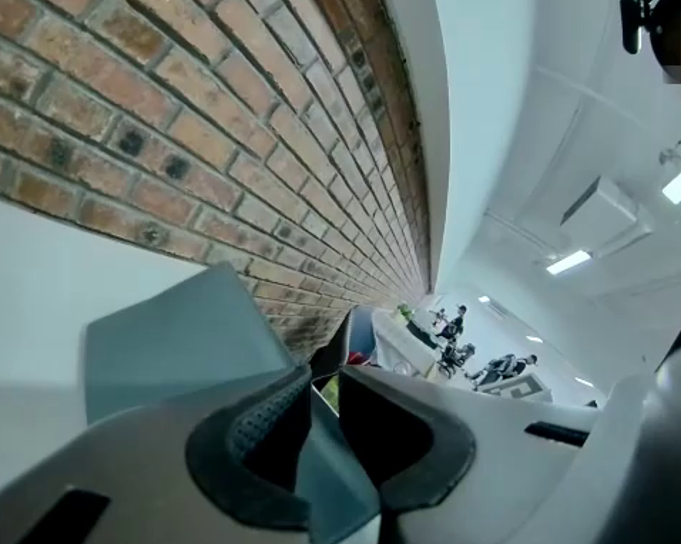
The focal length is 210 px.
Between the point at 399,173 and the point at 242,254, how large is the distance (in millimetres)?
633

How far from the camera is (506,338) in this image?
457.2cm

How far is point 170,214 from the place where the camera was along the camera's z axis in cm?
28.9

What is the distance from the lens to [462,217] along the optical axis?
1.535 meters

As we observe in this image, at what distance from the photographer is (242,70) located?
233 mm

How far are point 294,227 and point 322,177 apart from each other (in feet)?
0.474

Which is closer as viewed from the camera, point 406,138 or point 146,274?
point 146,274

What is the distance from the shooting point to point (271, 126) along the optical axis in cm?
33.0

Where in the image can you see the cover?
(171, 338)

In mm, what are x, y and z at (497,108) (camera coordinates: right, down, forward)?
(805, -798, 790)

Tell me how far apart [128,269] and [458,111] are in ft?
2.736

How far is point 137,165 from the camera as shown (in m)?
0.210

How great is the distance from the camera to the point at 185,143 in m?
0.245

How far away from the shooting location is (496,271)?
13.702ft

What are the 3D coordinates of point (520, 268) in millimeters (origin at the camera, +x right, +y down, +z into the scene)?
(3820, -42, 3902)

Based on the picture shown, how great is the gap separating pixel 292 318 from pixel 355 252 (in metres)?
0.365

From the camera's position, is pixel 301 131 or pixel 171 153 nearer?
pixel 171 153
